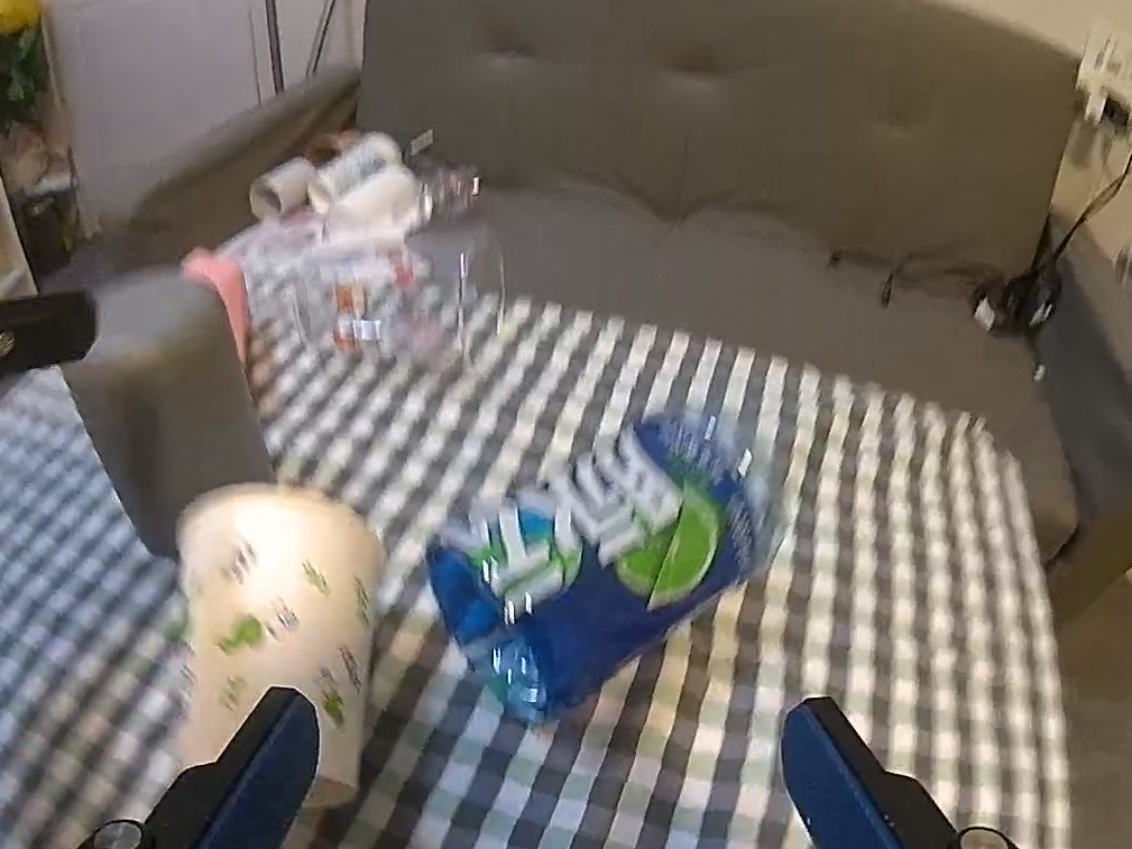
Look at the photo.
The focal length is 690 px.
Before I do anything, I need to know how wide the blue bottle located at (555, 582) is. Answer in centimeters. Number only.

6

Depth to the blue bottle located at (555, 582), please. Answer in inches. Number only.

7

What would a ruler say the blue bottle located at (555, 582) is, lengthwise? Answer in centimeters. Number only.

12

